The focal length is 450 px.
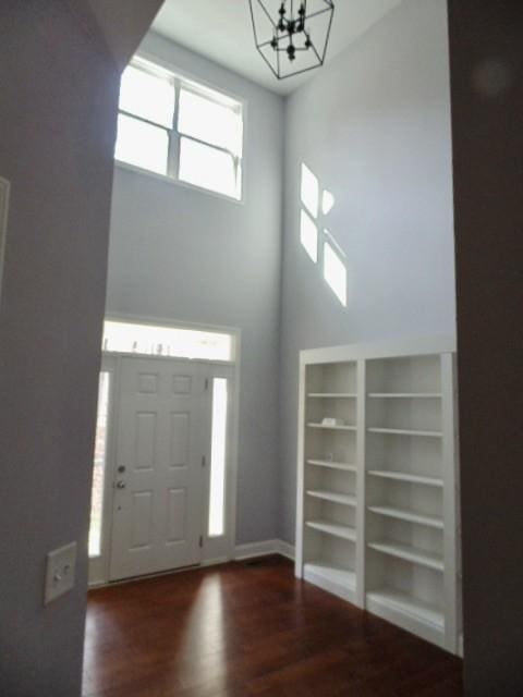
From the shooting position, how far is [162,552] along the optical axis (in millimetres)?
4727

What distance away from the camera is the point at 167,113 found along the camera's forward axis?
5.39 metres

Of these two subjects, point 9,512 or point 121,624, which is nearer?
point 9,512

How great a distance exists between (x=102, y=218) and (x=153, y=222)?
370cm

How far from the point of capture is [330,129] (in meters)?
5.40

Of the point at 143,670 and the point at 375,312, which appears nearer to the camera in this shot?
the point at 143,670

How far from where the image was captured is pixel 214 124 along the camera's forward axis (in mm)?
5781

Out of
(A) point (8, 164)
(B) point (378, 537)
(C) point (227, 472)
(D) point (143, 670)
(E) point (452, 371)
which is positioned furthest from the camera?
(C) point (227, 472)

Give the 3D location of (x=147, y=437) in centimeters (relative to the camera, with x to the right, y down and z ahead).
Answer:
(-119, 93, 475)

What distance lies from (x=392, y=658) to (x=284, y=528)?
2.38 metres

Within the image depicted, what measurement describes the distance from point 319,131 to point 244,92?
1161 millimetres

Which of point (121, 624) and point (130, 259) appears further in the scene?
point (130, 259)

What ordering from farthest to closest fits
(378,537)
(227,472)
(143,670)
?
(227,472) → (378,537) → (143,670)

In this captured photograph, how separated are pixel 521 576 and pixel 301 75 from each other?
6322mm

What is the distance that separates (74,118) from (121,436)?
3750 mm

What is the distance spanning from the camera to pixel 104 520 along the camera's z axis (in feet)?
14.5

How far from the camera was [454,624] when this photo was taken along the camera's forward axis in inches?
129

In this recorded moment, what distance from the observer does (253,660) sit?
124 inches

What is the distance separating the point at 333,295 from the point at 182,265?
5.73 ft

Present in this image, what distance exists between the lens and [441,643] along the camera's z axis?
11.1 feet

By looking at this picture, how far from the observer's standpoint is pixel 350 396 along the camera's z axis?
14.9 ft

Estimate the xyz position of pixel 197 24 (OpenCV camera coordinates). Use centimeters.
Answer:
(-70, -358, 501)

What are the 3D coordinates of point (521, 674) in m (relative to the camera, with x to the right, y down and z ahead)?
(0.40, 0.50, 0.70)
